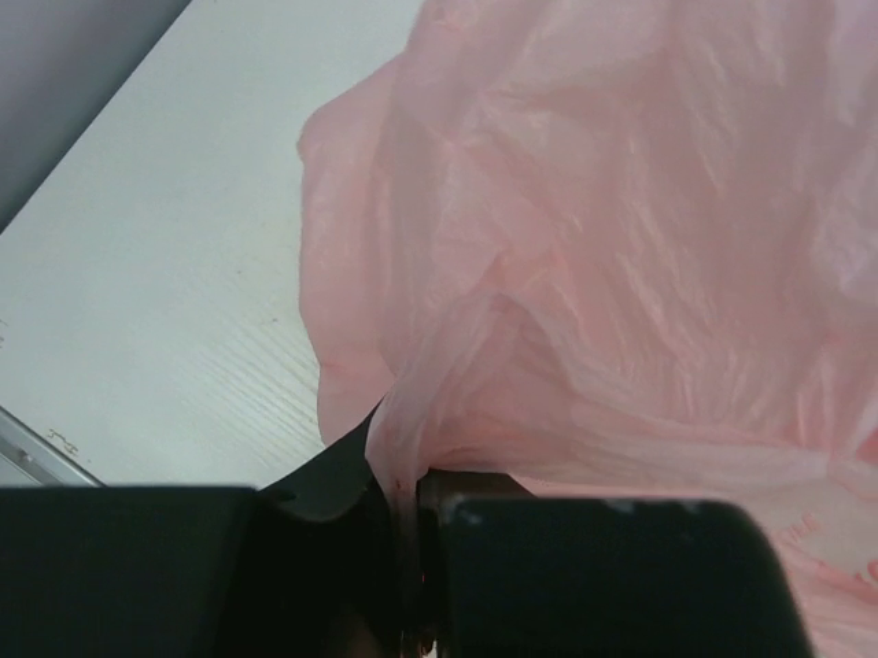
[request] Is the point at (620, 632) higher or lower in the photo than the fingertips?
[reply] In the photo, the point at (620, 632) appears lower than the fingertips.
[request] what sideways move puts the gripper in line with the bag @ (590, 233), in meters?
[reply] Around 0.075 m right.
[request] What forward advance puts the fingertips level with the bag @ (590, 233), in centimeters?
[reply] Approximately 11.6 cm.
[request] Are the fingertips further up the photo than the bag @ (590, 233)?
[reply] No.
